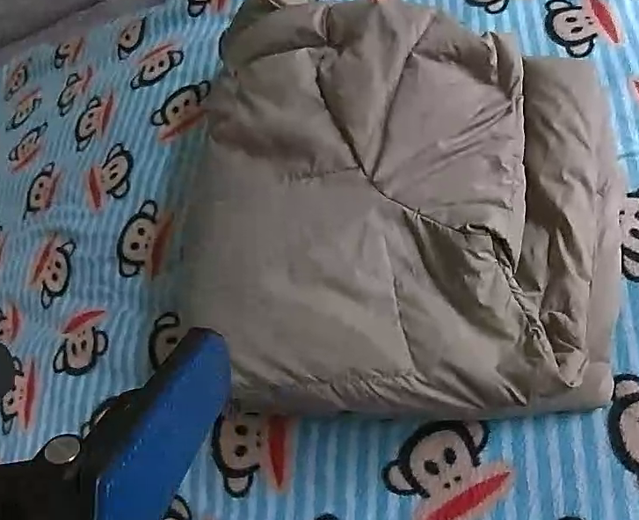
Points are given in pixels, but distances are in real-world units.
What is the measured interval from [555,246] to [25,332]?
21.90 inches

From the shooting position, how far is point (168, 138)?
0.588 m

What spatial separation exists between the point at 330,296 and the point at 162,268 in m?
0.268

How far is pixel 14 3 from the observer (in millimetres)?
909

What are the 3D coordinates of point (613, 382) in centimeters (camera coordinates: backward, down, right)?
(-30.6, 8.5, 18.2)

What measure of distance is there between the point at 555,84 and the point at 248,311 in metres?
0.250

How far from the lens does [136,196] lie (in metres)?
0.566

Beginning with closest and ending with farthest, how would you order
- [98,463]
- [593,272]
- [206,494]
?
[98,463] < [593,272] < [206,494]

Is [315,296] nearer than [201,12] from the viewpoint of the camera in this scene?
Yes

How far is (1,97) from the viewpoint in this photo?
2.686 ft

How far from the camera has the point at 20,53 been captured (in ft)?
2.835

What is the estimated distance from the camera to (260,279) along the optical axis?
1.058 ft

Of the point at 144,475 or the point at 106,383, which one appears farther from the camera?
the point at 106,383

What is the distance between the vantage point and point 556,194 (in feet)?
0.985

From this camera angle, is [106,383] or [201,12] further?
[201,12]

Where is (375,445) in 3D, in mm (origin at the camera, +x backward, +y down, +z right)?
(-372, 133, 34)

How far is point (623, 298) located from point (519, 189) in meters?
0.122

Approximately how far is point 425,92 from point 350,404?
0.195m

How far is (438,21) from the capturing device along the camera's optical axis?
33.5 cm

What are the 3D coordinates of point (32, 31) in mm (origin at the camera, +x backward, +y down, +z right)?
(-885, -402, -592)

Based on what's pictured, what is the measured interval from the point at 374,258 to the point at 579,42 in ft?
1.007

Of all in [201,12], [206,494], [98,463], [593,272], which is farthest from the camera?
[201,12]

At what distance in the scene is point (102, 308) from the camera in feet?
1.726
